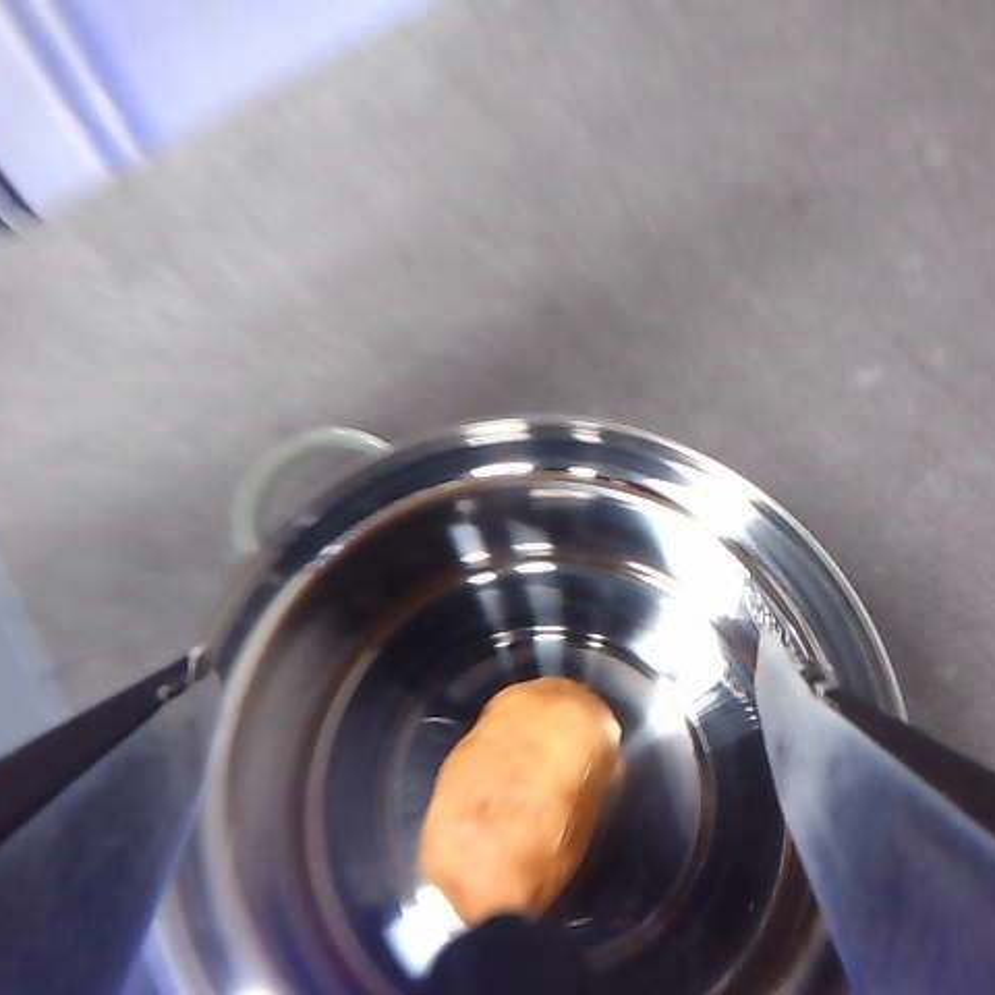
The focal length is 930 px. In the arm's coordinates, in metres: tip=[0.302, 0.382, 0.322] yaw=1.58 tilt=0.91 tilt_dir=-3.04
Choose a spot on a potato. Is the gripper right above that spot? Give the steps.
Potato: at (519, 799)
Going straight down, the gripper lands at: (557, 892)
Offset right in the image ≈ -0.011 m
Offset up in the image ≈ 0.026 m
Image right, in the arm's axes = (cos(yaw), sin(yaw)) = (cos(1.58), sin(1.58)) = (-0.009, 1.000)
Image up, in the arm's axes = (-sin(yaw), cos(yaw)) = (-1.000, -0.009)
Move = offset right · image right + offset up · image up = -0.011 · (-0.009, 1.000) + 0.026 · (-1.000, -0.009) = (-0.026, -0.011) m
Target = tip + move = (0.302, 0.382) + (-0.026, -0.011) = (0.276, 0.371) m
Distance to move = √((-0.026)² + (-0.011)²) = 0.028 m
Lined up (within 0.02 m)? 0.028 ≥ 0.02, so no
